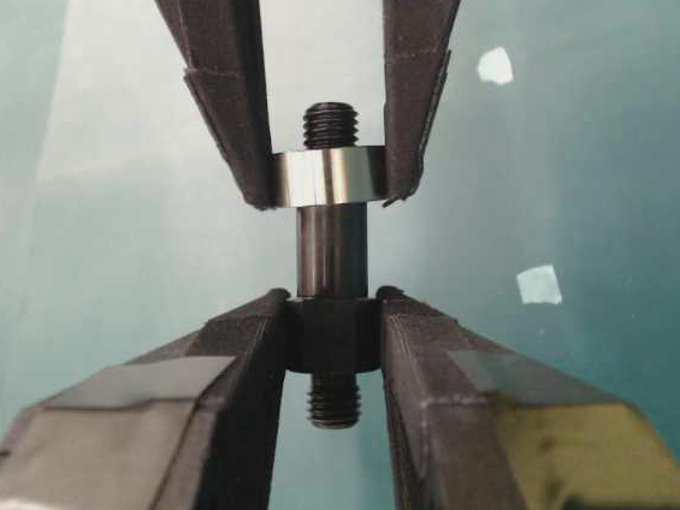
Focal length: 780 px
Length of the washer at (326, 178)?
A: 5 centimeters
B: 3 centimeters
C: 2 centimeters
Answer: C
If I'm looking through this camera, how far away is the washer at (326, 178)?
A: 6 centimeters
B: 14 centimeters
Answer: B
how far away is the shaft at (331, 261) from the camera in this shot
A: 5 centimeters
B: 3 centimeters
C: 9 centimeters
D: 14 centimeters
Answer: D
